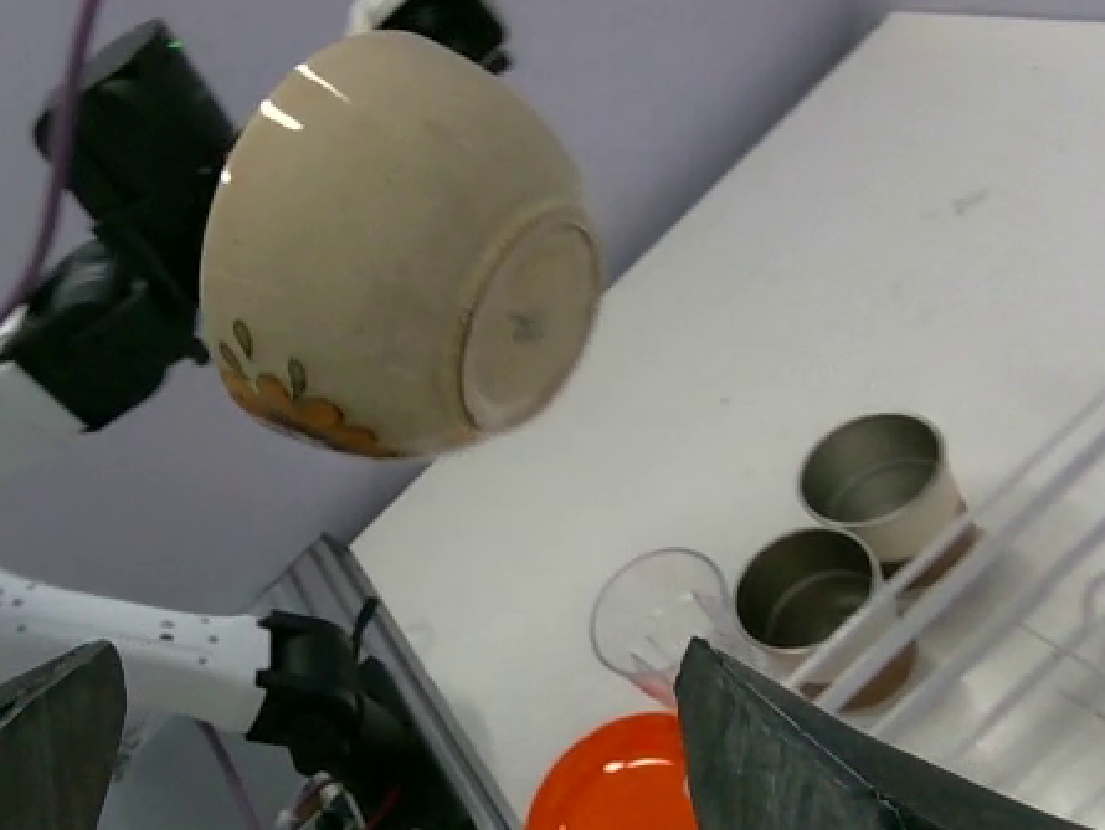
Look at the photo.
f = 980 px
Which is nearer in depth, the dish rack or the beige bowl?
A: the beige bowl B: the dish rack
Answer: A: the beige bowl
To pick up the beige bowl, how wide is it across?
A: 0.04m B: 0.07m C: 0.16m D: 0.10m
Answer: D: 0.10m
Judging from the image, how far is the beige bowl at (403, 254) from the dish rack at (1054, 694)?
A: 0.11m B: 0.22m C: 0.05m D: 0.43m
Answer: D: 0.43m
